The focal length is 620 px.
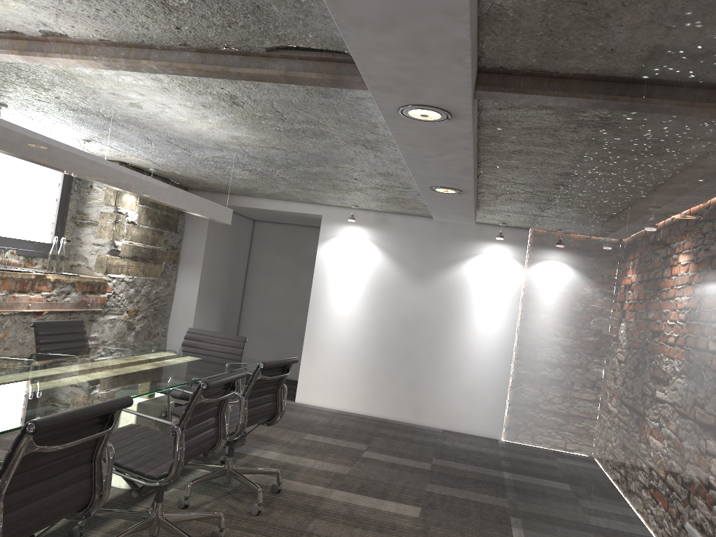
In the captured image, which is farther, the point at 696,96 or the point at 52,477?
the point at 52,477

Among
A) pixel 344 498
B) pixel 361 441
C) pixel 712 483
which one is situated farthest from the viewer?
pixel 361 441

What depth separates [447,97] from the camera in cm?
217

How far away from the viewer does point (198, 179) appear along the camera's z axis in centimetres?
616

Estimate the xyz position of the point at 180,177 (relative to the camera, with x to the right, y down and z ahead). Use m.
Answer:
(-1.78, -0.91, 6.24)

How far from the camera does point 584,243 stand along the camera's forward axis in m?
2.71

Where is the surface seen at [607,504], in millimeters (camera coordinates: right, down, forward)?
(680, 642, 1688)

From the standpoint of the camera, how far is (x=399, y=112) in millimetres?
2413

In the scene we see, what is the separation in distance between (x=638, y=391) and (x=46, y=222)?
5171 millimetres

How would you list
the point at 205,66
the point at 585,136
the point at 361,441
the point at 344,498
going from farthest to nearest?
the point at 361,441
the point at 344,498
the point at 585,136
the point at 205,66

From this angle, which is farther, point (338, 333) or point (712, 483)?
point (338, 333)

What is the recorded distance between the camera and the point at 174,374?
131 inches

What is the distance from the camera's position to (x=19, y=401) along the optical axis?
2.32 m

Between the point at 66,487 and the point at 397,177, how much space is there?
3178mm

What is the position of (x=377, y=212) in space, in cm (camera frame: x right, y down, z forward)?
(20, -59, 660)

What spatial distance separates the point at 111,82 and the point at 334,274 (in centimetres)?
381

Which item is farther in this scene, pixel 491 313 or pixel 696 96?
pixel 491 313

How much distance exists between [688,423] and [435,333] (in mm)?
5254

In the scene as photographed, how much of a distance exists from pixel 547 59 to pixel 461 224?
14.4 ft

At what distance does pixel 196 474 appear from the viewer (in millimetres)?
3904

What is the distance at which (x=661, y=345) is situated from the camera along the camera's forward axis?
1.40 metres

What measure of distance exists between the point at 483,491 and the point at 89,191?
14.1ft

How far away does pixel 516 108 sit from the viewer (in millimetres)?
2614
